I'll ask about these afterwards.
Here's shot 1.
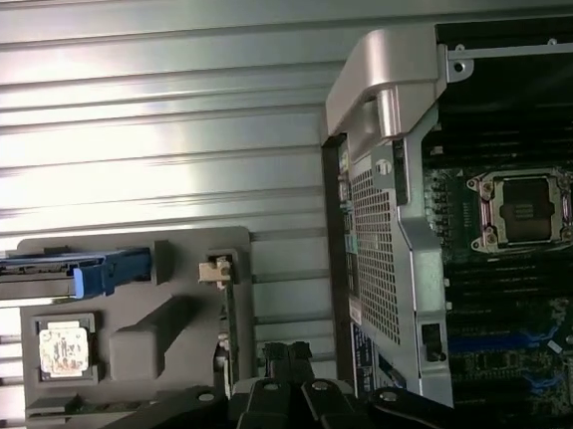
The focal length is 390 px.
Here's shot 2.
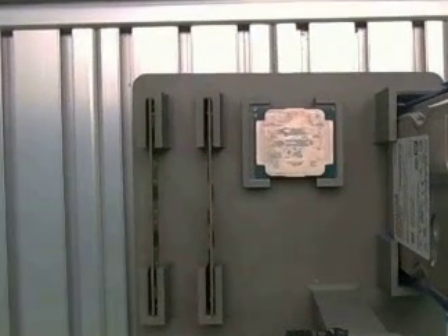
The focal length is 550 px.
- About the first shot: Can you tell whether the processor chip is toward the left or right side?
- Left
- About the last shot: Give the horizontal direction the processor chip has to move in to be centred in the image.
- Left
